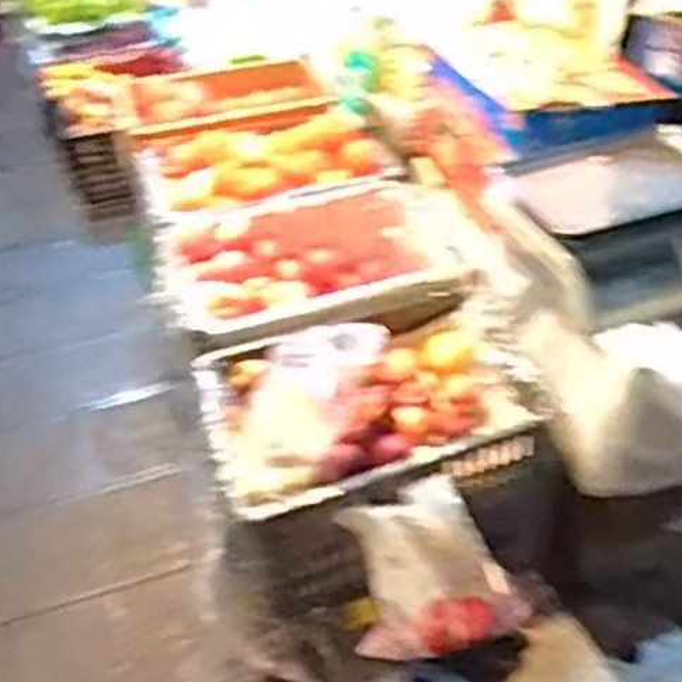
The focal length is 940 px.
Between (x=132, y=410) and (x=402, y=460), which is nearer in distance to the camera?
(x=402, y=460)

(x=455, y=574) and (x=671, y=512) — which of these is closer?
(x=455, y=574)

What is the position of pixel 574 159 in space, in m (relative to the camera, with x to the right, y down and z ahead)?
(0.383, -0.298, 1.533)

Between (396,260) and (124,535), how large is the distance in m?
0.82

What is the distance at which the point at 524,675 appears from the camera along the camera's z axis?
1327 mm

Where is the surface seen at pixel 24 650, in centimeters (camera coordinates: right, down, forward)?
(-60.7, 59.4, 181.1)

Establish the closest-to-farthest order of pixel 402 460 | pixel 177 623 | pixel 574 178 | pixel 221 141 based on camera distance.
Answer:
pixel 402 460, pixel 574 178, pixel 177 623, pixel 221 141

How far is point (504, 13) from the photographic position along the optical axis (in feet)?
6.92

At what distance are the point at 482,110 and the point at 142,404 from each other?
1.14 meters

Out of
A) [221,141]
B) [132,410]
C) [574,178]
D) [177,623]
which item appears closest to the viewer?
[574,178]

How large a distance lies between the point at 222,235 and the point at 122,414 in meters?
0.77

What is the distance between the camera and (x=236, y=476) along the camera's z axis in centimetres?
137.7

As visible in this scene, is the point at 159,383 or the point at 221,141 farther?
the point at 159,383

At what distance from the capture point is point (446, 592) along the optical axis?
1337 millimetres

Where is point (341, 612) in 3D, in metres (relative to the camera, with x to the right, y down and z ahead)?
(0.001, 0.428, 1.478)

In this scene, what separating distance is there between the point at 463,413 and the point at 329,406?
0.890ft

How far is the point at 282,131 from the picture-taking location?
2085 millimetres

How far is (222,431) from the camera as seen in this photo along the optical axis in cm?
141.2

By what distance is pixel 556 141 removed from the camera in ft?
5.26

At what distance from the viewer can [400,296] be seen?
160.8 cm

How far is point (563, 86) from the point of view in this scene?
1.68m

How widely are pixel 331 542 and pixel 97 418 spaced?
3.845 feet

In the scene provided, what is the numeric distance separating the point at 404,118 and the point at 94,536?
1.11 metres
